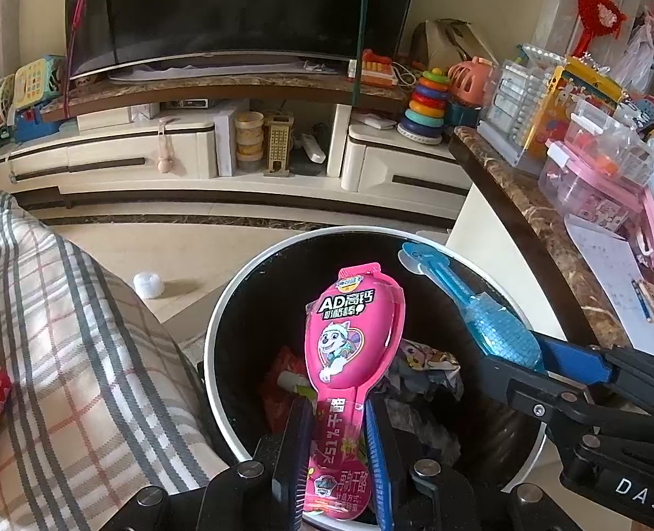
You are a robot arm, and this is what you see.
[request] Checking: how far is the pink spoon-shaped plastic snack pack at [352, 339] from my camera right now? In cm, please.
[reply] 11.7 centimetres
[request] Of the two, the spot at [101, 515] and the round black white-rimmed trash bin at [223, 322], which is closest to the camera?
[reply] the spot at [101, 515]
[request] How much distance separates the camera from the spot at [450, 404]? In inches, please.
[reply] 9.7 inches
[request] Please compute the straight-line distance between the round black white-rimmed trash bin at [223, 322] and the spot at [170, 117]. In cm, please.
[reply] 104.6 centimetres
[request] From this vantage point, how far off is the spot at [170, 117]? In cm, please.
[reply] 96.0 centimetres
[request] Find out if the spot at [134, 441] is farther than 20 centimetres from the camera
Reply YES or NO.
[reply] NO
